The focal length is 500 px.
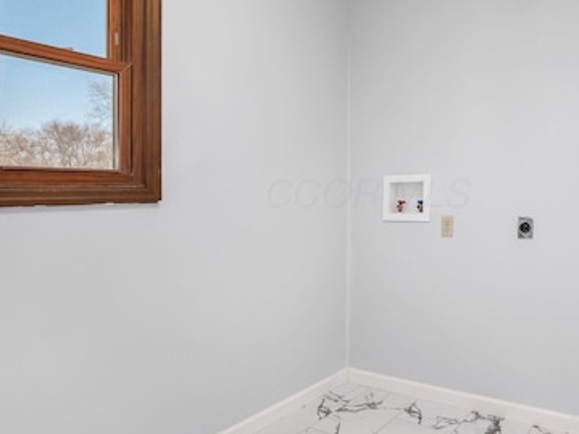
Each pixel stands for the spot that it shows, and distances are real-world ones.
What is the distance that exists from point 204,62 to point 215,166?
1.54 feet

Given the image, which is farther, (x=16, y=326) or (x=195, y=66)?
(x=195, y=66)

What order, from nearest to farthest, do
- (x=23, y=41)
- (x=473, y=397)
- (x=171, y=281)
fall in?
(x=23, y=41)
(x=171, y=281)
(x=473, y=397)

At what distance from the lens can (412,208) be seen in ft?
9.46

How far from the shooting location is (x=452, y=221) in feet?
8.83

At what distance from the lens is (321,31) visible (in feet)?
9.58

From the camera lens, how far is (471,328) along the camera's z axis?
264 cm

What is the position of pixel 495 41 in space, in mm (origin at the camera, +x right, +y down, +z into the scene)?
(1088, -927, 2471)

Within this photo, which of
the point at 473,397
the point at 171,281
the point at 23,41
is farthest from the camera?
the point at 473,397

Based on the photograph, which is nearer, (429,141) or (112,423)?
(112,423)

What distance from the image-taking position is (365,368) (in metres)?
3.13

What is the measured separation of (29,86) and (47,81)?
64 millimetres

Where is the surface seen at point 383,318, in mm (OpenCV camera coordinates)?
(580, 613, 3030)

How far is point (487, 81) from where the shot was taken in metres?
2.51

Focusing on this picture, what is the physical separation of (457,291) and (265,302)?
1039mm

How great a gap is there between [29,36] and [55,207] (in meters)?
0.59

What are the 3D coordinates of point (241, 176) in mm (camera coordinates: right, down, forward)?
(-219, -200, 2503)

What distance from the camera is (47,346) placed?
74.1 inches

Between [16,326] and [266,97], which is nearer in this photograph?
[16,326]

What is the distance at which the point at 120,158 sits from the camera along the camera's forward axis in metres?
2.10

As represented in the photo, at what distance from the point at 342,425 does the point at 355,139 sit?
1627 mm

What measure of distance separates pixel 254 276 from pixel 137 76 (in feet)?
3.54

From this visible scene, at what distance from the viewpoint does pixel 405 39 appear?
2.84 meters
